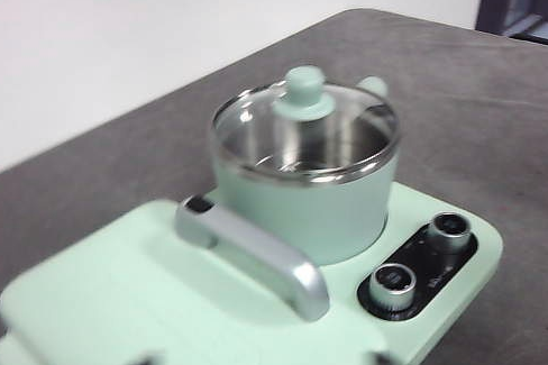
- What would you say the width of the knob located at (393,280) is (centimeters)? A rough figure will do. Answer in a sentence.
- From the image, the width of the knob located at (393,280) is estimated at 3 centimeters.
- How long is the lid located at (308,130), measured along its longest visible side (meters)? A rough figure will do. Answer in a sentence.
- The longest visible dimension of the lid located at (308,130) is 0.15 meters.
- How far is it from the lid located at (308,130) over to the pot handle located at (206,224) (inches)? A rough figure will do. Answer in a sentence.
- In the real scene, the lid located at (308,130) and the pot handle located at (206,224) are separated by 5 inches, point to point.
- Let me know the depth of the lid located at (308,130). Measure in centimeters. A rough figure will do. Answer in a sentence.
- The lid located at (308,130) has a depth from the camera of 42 centimeters.
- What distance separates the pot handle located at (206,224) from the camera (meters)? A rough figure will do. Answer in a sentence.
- In camera coordinates, the pot handle located at (206,224) has a depth of 0.37 meters.
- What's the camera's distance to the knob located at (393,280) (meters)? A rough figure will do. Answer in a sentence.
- Measured from the camera, the knob located at (393,280) is 0.38 meters away.
